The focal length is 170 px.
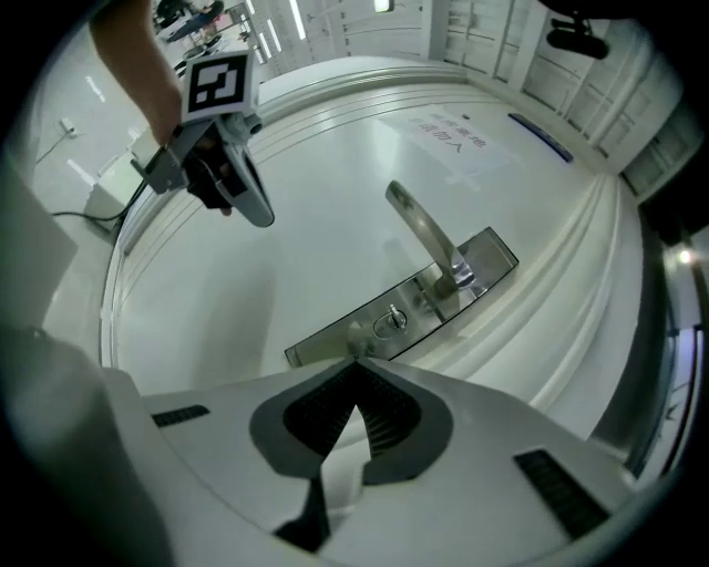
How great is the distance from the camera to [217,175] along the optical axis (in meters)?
0.117

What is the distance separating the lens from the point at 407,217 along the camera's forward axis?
0.162 meters

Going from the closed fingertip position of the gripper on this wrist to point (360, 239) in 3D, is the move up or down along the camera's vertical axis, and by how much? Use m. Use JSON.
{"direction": "up", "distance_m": 0.109}

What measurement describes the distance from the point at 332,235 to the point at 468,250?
194 mm

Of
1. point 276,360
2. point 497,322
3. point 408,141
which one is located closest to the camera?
point 497,322

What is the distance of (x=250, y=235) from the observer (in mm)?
268

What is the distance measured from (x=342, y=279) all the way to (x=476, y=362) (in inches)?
7.15

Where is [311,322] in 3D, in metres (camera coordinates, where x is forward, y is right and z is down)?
(0.206, -0.057, 0.056)

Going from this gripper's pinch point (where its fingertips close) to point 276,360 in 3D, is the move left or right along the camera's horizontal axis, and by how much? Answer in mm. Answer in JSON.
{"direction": "left", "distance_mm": 98}

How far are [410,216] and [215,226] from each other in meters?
0.394

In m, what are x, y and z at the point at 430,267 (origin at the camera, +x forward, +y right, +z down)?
(0.198, 0.092, -0.015)

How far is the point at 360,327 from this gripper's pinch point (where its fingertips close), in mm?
83

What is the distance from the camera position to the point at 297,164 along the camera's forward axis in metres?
0.316

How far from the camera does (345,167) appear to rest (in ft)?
0.947

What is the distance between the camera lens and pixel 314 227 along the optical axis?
0.252 m

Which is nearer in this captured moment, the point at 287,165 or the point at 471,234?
the point at 471,234

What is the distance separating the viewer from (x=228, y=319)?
0.731 ft

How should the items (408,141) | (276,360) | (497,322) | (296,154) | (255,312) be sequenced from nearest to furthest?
1. (497,322)
2. (276,360)
3. (255,312)
4. (408,141)
5. (296,154)

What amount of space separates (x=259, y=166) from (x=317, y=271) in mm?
351

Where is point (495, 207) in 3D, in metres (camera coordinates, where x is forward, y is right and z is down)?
(0.223, 0.236, -0.121)

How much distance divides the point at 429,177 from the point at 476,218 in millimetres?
110

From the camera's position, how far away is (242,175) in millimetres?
127

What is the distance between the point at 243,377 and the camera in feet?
0.629

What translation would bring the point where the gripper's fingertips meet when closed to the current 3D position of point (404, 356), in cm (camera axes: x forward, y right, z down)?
(6.5, 6.1, 3.2)

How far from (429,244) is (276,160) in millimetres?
415

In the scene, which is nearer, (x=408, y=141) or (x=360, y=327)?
(x=360, y=327)

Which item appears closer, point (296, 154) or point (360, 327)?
point (360, 327)
